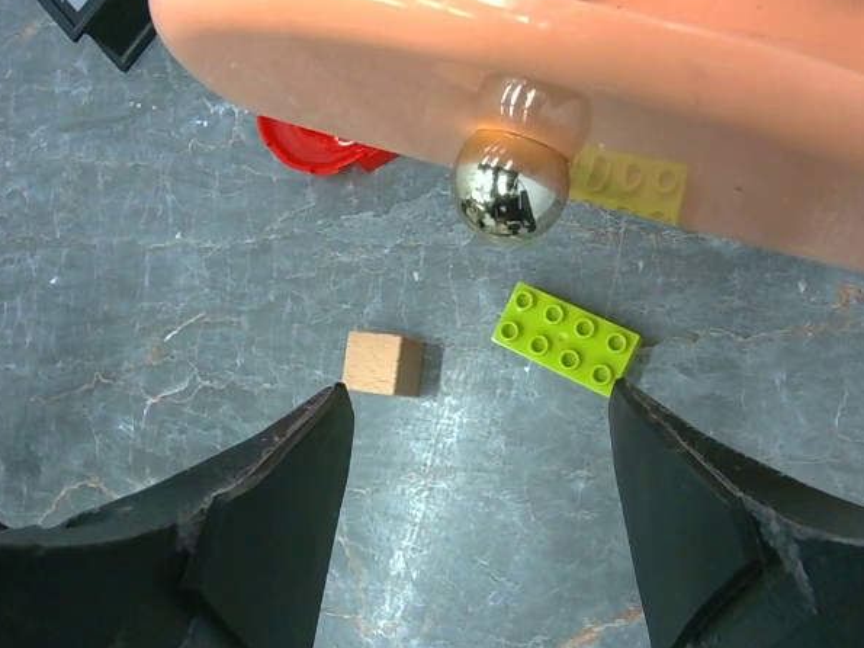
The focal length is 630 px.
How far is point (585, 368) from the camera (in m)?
0.289
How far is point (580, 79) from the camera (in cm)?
8.2
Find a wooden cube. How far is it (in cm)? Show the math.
Pixel: (379, 355)
Edge pixels: (346, 360), (419, 367)
Apparent span = √((419 − 346)² + (367 − 360)²) = 73 px
True span ≈ 3.7 cm
Depth = focal length × true span / apparent span = 630 × 3.7 / 73 = 31.9 cm
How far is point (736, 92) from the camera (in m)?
0.074
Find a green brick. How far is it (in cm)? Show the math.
Pixel: (581, 346)
Edge pixels: (505, 310), (626, 367)
Apparent span = √((626 − 505)² + (367 − 310)²) = 134 px
True span ≈ 6.3 cm
Depth = focal length × true span / apparent span = 630 × 6.3 / 134 = 29.6 cm
